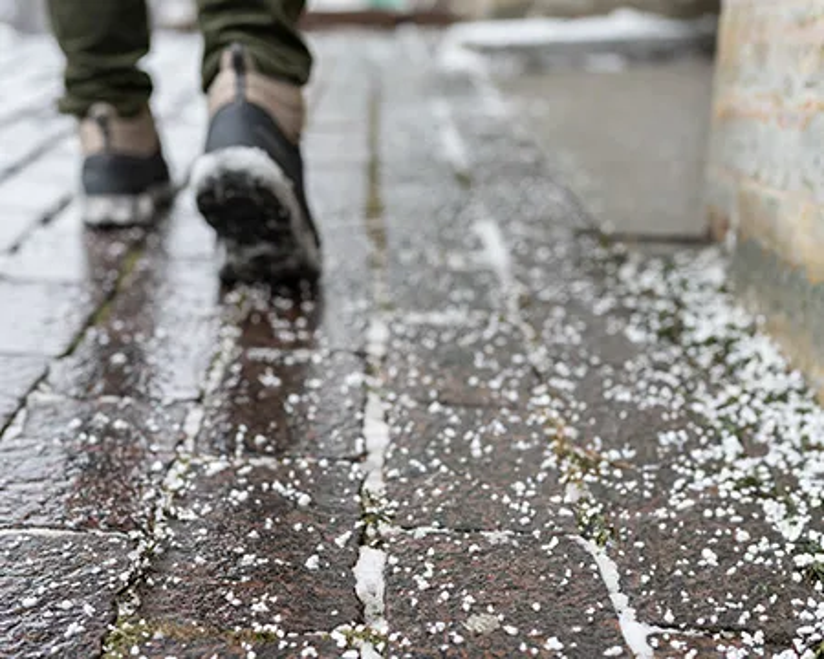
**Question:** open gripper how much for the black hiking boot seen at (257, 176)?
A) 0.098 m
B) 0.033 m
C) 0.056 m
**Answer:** A

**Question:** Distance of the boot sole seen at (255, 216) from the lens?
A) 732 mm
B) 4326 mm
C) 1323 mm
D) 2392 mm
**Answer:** C

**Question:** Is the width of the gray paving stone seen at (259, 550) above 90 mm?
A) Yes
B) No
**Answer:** A

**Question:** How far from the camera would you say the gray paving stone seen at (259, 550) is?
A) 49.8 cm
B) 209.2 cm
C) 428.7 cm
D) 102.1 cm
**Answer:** D

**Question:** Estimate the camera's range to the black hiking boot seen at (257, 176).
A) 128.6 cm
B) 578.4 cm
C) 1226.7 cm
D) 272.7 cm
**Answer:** A

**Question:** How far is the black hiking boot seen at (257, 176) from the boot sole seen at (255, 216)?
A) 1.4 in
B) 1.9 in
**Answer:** B

